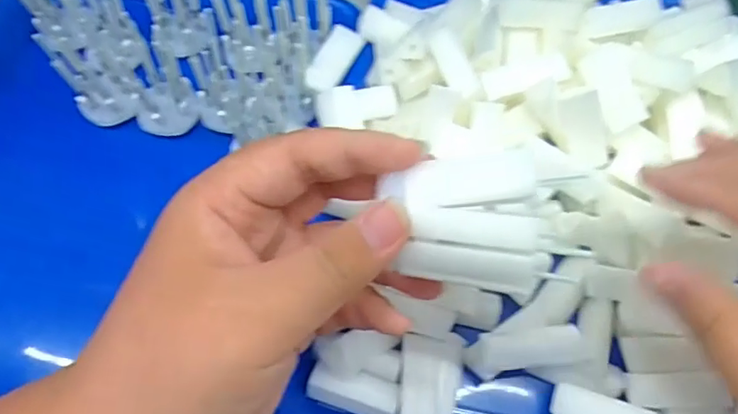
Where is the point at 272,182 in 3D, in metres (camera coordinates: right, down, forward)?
(-0.034, -0.009, 0.196)

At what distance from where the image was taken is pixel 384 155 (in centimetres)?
19.5

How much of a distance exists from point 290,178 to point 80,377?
0.306 ft

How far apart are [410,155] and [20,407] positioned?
0.156 meters

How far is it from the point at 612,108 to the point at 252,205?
202mm

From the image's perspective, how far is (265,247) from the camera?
213mm

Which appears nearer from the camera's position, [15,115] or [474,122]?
[474,122]

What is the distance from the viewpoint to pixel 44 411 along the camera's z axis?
17.9 centimetres

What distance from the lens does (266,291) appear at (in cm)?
16.8

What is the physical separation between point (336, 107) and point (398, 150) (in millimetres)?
116

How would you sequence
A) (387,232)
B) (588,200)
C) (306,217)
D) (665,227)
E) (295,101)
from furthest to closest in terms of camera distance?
(295,101) > (588,200) > (665,227) > (306,217) > (387,232)

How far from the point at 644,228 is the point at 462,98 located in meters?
0.113

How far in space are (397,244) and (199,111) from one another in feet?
0.705

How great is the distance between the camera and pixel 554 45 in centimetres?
30.7

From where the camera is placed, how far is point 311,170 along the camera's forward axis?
0.657 feet

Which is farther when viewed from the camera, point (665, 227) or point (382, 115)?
point (382, 115)

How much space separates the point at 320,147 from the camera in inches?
7.68

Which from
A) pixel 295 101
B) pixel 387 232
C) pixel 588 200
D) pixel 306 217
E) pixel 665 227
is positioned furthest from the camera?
pixel 295 101

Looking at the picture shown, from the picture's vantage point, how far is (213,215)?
19.4cm

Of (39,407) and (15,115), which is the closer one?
(39,407)

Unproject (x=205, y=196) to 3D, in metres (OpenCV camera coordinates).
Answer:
(-0.058, -0.004, 0.197)

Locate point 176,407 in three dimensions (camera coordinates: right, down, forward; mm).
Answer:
(-57, 59, 164)

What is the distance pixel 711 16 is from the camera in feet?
1.016
